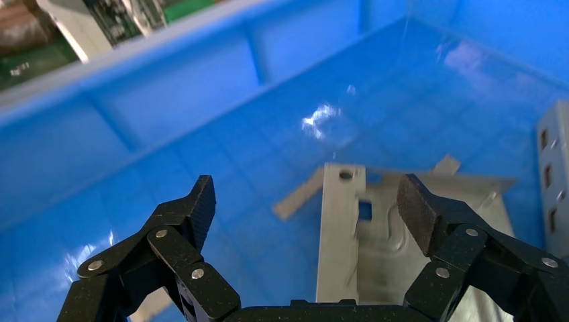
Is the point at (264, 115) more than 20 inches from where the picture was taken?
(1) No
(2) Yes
(1)
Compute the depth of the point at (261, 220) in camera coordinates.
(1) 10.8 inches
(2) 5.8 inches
(1)
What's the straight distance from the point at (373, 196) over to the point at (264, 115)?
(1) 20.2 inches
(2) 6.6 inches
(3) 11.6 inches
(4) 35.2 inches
(2)
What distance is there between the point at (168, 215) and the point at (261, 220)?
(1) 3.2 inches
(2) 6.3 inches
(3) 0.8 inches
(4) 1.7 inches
(2)
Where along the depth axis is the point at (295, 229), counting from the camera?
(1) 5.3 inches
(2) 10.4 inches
(2)
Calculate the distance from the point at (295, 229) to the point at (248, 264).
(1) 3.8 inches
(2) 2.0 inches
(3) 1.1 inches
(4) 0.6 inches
(2)
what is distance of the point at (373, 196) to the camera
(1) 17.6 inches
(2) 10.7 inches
(2)
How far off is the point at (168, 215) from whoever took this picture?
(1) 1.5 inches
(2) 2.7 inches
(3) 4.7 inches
(3)
